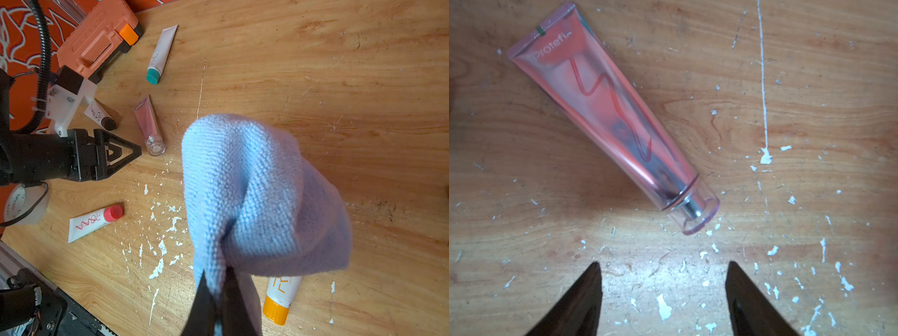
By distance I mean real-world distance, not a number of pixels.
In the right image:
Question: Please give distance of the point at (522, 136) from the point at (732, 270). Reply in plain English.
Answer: My estimate is 5.7 in.

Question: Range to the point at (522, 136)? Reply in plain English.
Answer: 4.7 in from the camera.

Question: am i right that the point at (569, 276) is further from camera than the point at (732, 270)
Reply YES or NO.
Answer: YES

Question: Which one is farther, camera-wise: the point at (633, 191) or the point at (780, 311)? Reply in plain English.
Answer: I'd go with the point at (780, 311).

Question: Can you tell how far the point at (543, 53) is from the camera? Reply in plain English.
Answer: Looks like 4.5 in.

